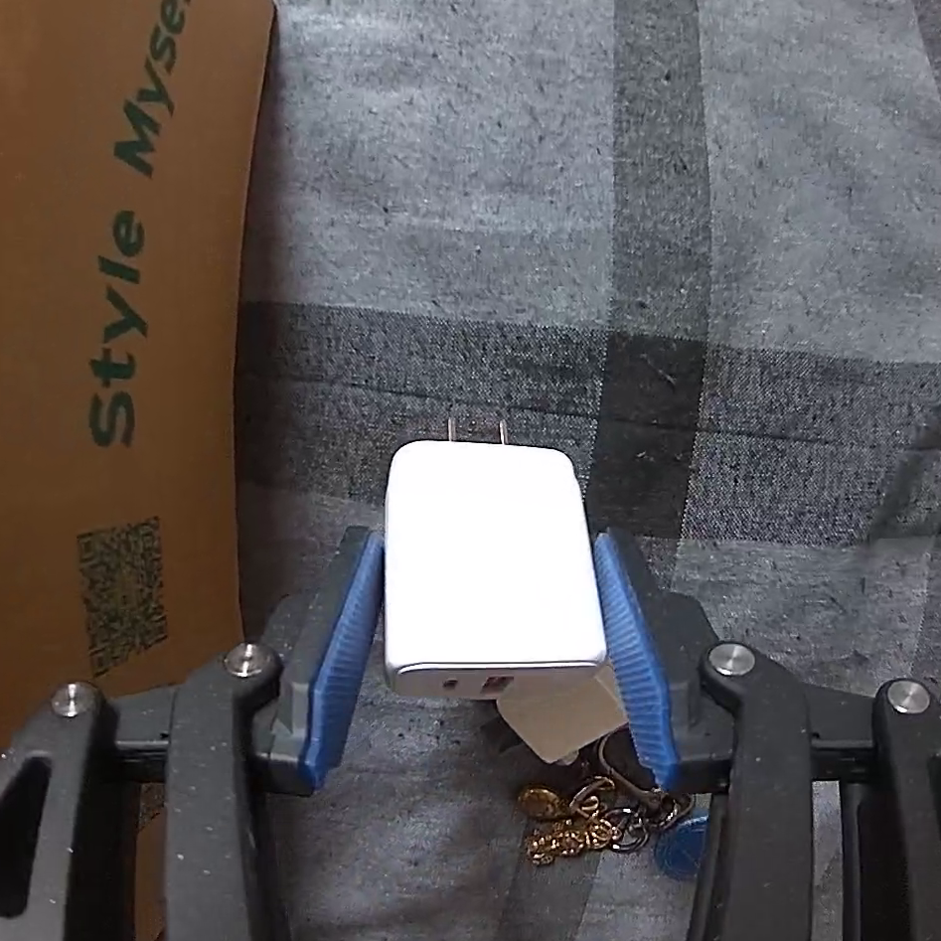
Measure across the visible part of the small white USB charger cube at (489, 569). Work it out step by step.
Actual size ~ 3.8 cm
Endpoints: (385, 569), (592, 569)
Apparent size = 592 - 385 = 207 px
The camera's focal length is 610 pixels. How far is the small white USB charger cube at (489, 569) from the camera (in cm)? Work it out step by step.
Depth = focal length * actual size / apparent size = 610 * 3.8 / 207 = 11.2 cm
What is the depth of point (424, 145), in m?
0.170
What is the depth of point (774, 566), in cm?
15.5
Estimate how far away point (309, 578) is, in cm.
16.9
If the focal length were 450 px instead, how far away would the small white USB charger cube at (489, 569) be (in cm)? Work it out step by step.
Depth = focal length * actual size / apparent size = 450 * 3.8 / 207 = 8.3 cm
